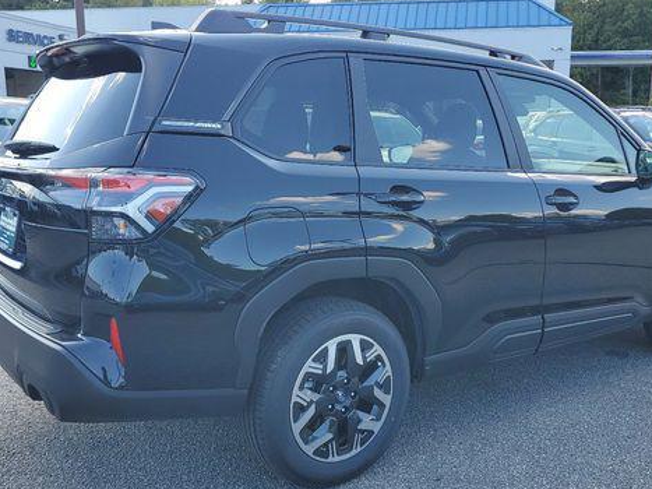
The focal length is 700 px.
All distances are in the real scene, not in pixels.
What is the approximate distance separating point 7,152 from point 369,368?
1.92 metres

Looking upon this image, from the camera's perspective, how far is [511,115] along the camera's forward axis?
354 cm

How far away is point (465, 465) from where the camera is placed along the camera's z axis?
3.14 metres

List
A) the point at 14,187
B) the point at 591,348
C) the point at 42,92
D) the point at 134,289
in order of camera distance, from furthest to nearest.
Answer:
1. the point at 591,348
2. the point at 42,92
3. the point at 14,187
4. the point at 134,289

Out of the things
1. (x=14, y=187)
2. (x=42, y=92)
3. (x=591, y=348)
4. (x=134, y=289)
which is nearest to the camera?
(x=134, y=289)

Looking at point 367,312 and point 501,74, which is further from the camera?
point 501,74

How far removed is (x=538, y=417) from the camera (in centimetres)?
365

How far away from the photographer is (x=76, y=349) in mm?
2497

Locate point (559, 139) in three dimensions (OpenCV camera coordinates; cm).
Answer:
(128, -58, 378)

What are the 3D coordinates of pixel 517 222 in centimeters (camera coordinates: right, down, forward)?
(93, -11, 335)

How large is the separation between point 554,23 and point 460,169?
29.6m

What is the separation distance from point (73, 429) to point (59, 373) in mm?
1221

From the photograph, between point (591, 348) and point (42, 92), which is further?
point (591, 348)

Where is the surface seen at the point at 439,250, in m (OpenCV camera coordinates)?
(0.50, 0.03, 3.07)

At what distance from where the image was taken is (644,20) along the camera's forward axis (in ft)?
200

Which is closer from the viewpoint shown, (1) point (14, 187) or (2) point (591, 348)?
(1) point (14, 187)

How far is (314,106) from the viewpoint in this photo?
292 cm

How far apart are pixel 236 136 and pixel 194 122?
164 mm

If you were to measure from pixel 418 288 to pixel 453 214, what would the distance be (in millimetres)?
379

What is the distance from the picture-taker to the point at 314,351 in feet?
9.17

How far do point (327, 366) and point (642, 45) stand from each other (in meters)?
67.8

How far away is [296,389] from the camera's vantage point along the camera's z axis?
110 inches

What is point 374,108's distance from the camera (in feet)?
10.1
